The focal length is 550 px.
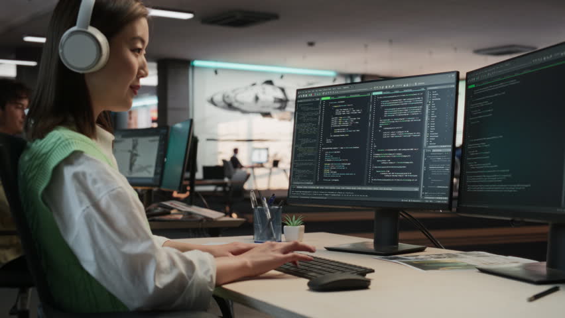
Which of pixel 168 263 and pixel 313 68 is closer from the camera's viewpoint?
pixel 168 263

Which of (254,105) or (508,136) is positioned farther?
(254,105)

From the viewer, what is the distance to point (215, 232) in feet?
10.7

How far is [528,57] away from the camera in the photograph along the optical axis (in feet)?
4.21

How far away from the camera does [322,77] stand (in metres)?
15.0

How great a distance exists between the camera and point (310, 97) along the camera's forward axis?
6.25ft

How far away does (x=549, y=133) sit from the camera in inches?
47.9

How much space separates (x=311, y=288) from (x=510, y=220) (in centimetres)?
54

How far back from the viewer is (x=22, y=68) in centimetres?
1176

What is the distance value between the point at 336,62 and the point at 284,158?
121 inches

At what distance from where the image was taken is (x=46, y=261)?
3.35 ft

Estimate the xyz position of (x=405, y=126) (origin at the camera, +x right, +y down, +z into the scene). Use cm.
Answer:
(37, -10, 165)

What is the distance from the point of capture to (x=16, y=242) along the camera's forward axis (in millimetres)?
2285

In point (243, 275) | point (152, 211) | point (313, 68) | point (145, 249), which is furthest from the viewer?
point (313, 68)

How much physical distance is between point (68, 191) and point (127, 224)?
0.12 m

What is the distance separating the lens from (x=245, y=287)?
1181 millimetres

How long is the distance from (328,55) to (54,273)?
11762 millimetres

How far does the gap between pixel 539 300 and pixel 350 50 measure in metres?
11.2

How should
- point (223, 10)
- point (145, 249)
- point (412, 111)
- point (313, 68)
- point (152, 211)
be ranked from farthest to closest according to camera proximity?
1. point (313, 68)
2. point (223, 10)
3. point (152, 211)
4. point (412, 111)
5. point (145, 249)

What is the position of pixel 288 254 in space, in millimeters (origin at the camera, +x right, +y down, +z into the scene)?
(13, 220, 1268)

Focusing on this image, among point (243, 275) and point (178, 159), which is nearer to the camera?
point (243, 275)

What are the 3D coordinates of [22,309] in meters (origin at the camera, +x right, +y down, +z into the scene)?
(-1.03, 0.60, 2.19)

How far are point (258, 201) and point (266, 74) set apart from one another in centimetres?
1254
